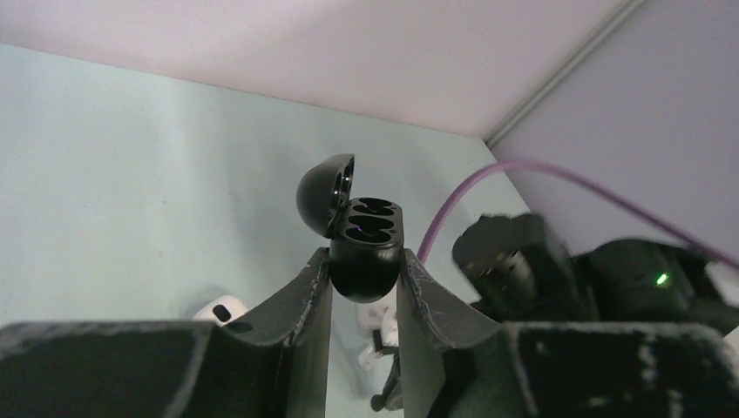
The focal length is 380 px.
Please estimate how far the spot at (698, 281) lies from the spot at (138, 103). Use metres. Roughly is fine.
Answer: 0.60
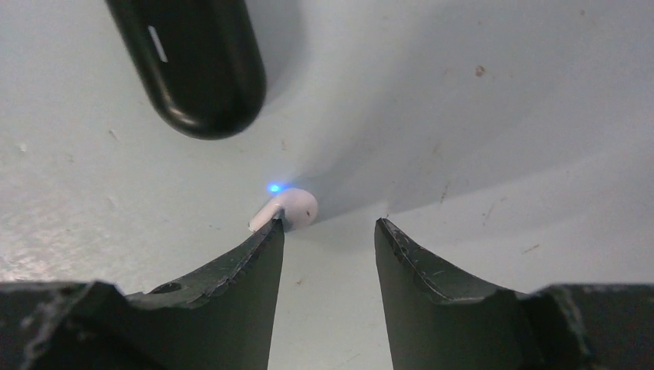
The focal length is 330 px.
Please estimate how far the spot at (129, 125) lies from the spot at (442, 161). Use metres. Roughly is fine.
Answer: 0.13
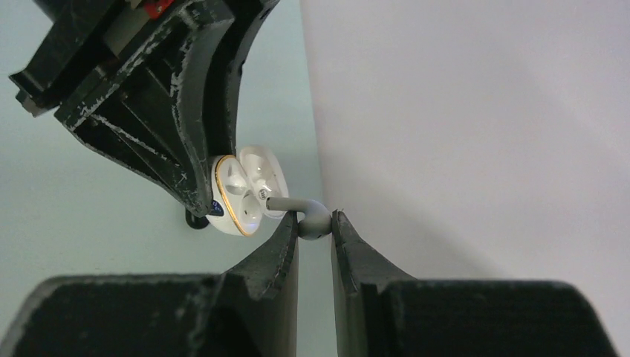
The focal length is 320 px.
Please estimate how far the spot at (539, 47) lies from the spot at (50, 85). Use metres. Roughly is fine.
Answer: 0.63
